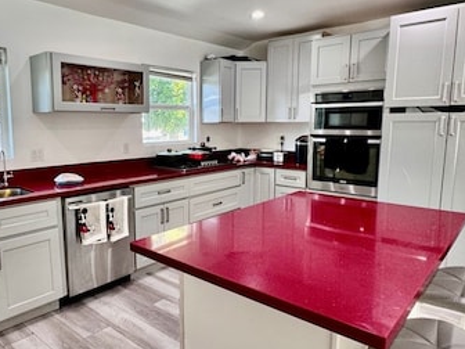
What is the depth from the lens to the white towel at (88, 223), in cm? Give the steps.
Edges: (90, 202), (90, 244)
True size across the line of sight ≈ 31.2 cm
Apparent size = 244 - 202 = 42 px
Focal length ≈ 360 px
Depth = focal length · true size / apparent size = 360 · 31.2 / 42 = 267.4 cm
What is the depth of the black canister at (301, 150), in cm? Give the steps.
Edges: (301, 135), (300, 165)
True size across the line of sight ≈ 33.9 cm
Apparent size = √((301 - 300)² + (165 - 135)²) = 30 px
Depth = focal length · true size / apparent size = 360 · 33.9 / 30 = 406.8 cm
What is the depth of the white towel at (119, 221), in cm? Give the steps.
Edges: (117, 197), (118, 240)
True size across the line of sight ≈ 33.8 cm
Apparent size = √((118 - 117)² + (240 - 197)²) = 43 px
Depth = focal length · true size / apparent size = 360 · 33.8 / 43 = 283.0 cm
